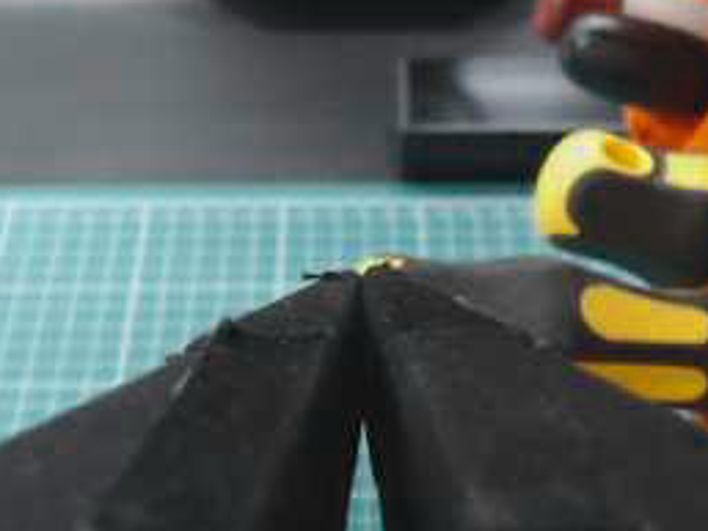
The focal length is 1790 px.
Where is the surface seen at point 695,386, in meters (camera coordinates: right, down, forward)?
(0.059, 0.021, 0.311)

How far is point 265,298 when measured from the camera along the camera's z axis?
55.6cm

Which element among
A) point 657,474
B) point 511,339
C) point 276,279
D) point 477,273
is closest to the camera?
point 657,474

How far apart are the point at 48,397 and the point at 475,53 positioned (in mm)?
223

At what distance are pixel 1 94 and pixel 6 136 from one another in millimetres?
26

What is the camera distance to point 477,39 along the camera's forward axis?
667mm

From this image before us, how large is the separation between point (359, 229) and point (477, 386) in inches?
18.51

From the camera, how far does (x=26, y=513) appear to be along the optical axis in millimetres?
91

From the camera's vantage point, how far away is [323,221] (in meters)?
0.585

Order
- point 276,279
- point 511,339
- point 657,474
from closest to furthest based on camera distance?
point 657,474
point 511,339
point 276,279

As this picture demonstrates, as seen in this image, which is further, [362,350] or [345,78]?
[345,78]

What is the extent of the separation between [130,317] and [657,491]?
46.5 cm

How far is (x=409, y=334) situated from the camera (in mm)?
125

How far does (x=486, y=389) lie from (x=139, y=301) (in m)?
0.448

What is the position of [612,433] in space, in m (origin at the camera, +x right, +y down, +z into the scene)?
(0.015, 0.010, 0.104)

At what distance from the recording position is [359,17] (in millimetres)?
679

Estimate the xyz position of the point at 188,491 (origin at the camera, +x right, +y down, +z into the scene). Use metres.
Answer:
(-0.009, 0.012, 0.095)

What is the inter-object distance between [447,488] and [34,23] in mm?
601

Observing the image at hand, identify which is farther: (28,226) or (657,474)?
(28,226)

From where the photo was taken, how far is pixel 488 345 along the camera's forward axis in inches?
4.91

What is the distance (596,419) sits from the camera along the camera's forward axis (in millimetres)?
107

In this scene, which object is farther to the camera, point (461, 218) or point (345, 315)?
point (461, 218)

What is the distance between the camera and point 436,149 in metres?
0.597
